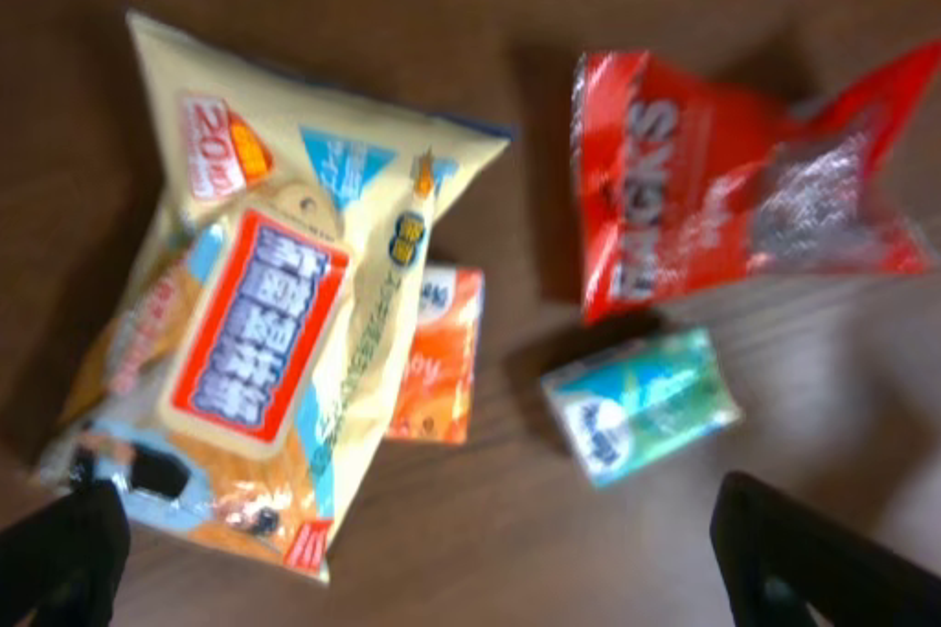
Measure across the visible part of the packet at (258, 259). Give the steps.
Physical size: about 18.1 cm
Edges: (169, 531), (315, 87)
Size in pixels = sqrt((315 - 169)^2 + (531 - 87)^2) = 467 px
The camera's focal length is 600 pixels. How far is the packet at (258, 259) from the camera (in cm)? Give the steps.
Distance from the camera = focal length * physical size / size in pixels = 600 * 18.1 / 467 = 23.3 cm
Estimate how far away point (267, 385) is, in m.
0.231
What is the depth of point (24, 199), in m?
0.244
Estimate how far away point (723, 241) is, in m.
0.250
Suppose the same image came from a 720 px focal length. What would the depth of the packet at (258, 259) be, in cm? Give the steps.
Distance from the camera = focal length * physical size / size in pixels = 720 * 18.1 / 467 = 27.9 cm
